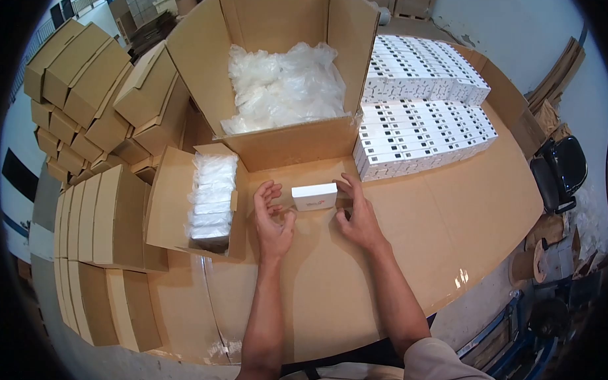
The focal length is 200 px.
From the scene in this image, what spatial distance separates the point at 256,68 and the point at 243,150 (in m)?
0.209

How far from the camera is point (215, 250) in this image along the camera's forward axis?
1.364 feet

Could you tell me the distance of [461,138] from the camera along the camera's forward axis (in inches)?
16.94

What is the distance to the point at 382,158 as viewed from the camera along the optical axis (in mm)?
409

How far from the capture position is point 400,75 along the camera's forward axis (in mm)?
402

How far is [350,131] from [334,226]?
20.9 centimetres

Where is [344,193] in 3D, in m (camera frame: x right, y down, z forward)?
(0.091, 0.009, 0.458)

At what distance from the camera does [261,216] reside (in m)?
0.355

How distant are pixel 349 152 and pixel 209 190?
344mm

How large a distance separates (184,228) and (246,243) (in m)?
0.148

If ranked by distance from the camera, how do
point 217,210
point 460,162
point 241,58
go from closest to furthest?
point 217,210
point 241,58
point 460,162

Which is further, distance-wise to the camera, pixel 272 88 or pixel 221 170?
pixel 272 88

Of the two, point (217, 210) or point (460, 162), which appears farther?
point (460, 162)

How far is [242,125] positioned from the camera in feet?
1.503

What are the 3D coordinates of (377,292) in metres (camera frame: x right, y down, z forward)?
(0.146, 0.211, 0.354)

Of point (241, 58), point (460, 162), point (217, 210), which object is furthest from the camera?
point (460, 162)

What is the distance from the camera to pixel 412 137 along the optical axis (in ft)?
1.410

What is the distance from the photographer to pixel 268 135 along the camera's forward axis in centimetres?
37.6

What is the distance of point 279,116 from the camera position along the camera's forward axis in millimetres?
424

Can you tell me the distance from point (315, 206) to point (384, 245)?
0.163 meters

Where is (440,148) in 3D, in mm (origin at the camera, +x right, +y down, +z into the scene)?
(343, -98, 418)

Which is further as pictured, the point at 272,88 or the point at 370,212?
the point at 272,88

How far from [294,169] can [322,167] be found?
0.223 ft
